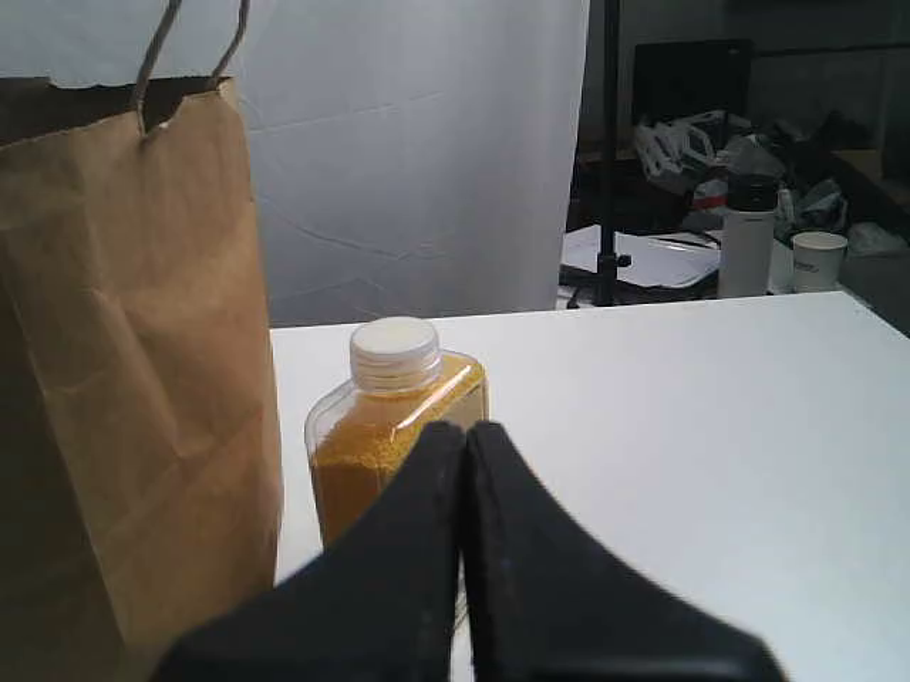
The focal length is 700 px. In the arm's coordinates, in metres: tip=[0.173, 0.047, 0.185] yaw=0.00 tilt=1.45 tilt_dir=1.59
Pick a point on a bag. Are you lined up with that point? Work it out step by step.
Bag: at (140, 475)
Where the gripper would land, going straight down: below the image
Offset right in the image ≈ -0.115 m
Offset up in the image ≈ 0.103 m
Image right, in the arm's axes = (cos(yaw), sin(yaw)) = (cos(0.00), sin(0.00)) = (1.000, 0.000)
Image up, in the arm's axes = (-sin(yaw), cos(yaw)) = (0.000, 1.000)
Move = offset right × image right + offset up × image up = -0.115 × (1.000, 0.000) + 0.103 × (0.000, 1.000) = (-0.115, 0.103) m
New position = tip + move = (0.173, 0.047) + (-0.115, 0.103) = (0.058, 0.150) m
Distance to move = √((-0.115)² + 0.103²) = 0.154 m
Lined up (within 0.02 m)? 0.154 ≥ 0.02, so no
